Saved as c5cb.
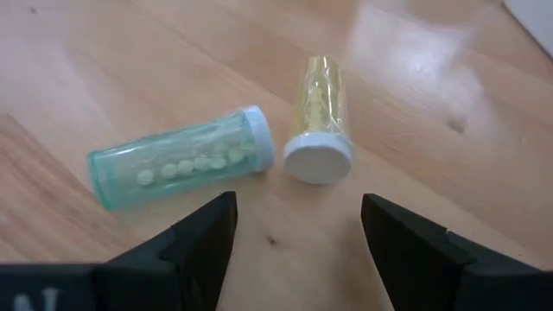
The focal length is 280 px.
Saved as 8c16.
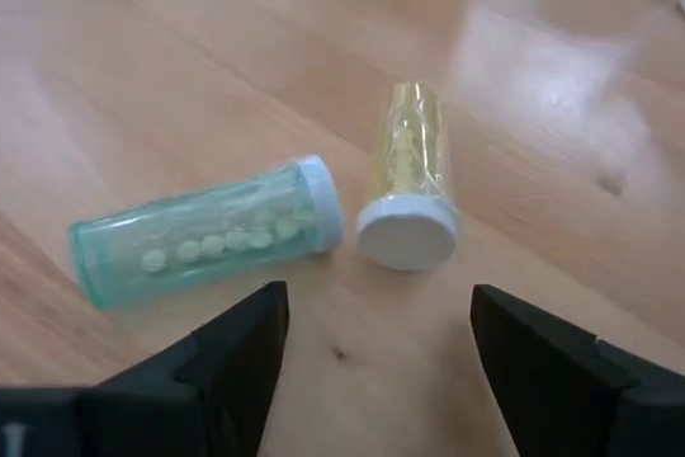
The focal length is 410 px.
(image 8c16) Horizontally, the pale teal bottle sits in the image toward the left.
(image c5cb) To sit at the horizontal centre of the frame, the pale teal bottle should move right.
